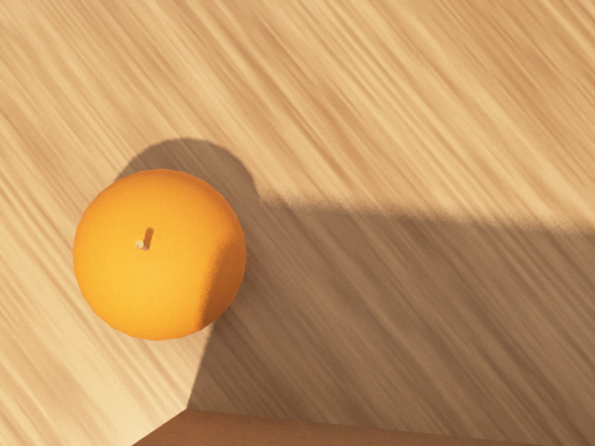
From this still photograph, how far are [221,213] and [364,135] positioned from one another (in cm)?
7.7

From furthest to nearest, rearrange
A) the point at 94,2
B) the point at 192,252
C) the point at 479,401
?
the point at 94,2 → the point at 479,401 → the point at 192,252

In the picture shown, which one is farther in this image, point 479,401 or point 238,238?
point 479,401

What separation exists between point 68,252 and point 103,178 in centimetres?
3.2

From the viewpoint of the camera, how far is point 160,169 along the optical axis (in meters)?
0.298

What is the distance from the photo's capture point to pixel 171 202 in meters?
0.281

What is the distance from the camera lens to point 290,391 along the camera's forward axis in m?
0.325

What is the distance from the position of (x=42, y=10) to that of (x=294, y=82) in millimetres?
107

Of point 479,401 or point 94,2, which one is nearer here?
point 479,401

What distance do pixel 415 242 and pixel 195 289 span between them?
3.79 inches

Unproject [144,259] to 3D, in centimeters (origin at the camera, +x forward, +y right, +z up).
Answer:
(27.5, -5.0, -1.2)

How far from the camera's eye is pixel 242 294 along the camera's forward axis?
1.082ft

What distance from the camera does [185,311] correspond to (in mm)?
283

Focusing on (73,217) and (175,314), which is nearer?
(175,314)

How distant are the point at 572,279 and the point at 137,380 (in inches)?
6.82

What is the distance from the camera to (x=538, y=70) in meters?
0.339

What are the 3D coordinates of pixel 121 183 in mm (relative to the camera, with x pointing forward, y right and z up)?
(290, -60, 13)

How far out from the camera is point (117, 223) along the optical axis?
279 millimetres

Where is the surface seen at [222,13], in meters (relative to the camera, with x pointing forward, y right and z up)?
(0.344, -0.030, 0.085)

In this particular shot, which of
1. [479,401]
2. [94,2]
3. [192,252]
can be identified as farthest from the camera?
[94,2]

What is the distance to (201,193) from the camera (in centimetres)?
28.9

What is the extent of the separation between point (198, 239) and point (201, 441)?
0.068m

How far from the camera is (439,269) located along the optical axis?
1.083 ft
